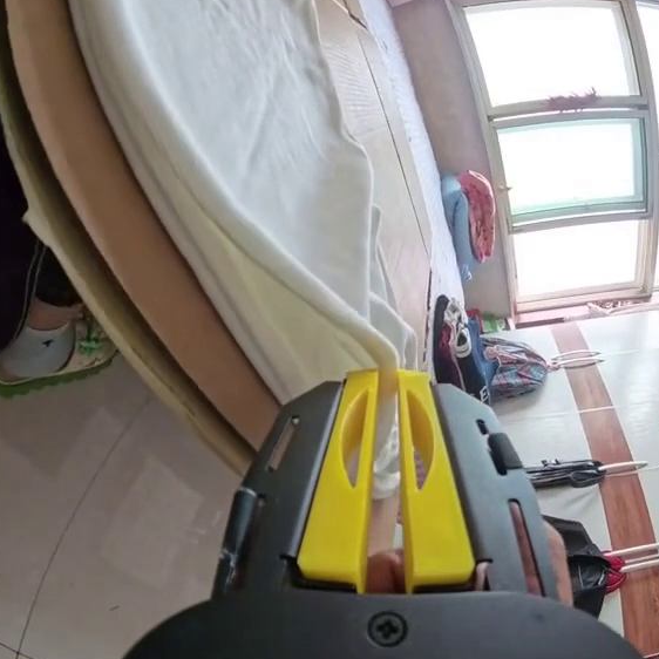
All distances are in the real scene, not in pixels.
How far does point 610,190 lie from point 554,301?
62.73 inches

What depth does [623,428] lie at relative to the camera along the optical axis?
1873 millimetres

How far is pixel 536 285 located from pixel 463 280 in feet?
4.881

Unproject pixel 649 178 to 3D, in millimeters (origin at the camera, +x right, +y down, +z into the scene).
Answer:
(3391, -1868, 2319)

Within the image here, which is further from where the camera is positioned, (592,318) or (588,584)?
(592,318)

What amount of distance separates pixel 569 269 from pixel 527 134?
5.727 feet

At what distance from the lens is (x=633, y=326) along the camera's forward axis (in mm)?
2623

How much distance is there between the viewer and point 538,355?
9.008 feet

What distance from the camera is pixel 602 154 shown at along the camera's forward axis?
2.524 metres

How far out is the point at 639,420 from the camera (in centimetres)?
183.5

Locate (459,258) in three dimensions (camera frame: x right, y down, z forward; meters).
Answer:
(1.131, -0.656, 2.752)

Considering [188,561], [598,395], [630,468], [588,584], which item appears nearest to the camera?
[188,561]

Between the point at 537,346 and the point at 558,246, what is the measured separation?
1339 mm

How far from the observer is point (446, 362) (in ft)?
3.192

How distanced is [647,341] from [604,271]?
122.3 cm

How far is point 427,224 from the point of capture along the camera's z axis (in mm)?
1217

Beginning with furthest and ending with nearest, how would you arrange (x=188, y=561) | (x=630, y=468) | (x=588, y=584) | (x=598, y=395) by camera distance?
1. (x=598, y=395)
2. (x=630, y=468)
3. (x=588, y=584)
4. (x=188, y=561)

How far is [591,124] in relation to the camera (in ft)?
7.854

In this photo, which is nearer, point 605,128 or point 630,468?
point 630,468

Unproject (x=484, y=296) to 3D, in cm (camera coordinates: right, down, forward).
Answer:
(182.5, -43.5, 361.1)

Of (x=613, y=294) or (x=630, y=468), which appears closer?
(x=630, y=468)

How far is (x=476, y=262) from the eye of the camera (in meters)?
2.814

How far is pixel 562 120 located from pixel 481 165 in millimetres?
1098
